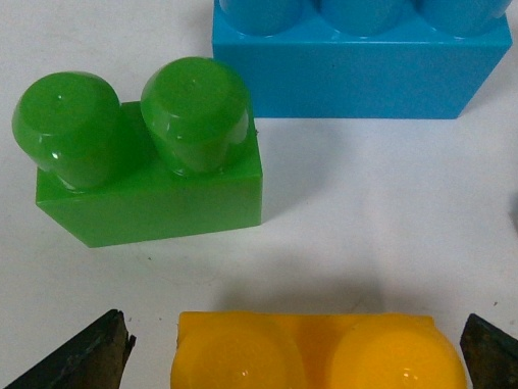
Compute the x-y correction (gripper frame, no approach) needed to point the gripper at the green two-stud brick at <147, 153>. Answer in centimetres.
left by 3.9 cm, up by 3.4 cm
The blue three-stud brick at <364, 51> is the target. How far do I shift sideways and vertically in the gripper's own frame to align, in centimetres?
right by 2.6 cm, up by 5.7 cm
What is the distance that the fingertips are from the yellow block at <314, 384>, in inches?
0.6 in
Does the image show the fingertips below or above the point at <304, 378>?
above
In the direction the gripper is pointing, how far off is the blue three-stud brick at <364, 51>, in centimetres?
6.7 cm
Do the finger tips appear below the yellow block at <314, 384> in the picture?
no
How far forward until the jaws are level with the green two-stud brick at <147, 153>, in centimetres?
3.0 cm
